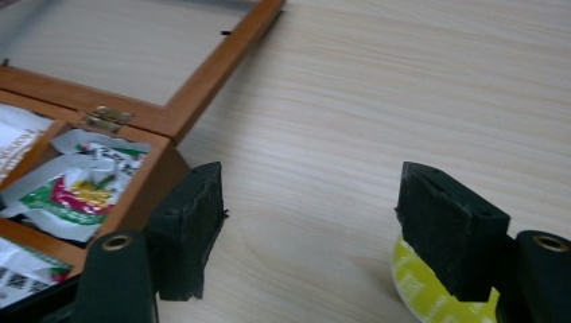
Give me the range from the camera to the point at <349, 230>. Roughly is fine.
=> 177 mm
Determine whether the point at <401, 51> is located at a distance greater than 100 mm from the camera.
=> Yes
Let me check the distance from the point at <466, 228> to the point at <349, 230>. Roughly is fine.
=> 113 mm
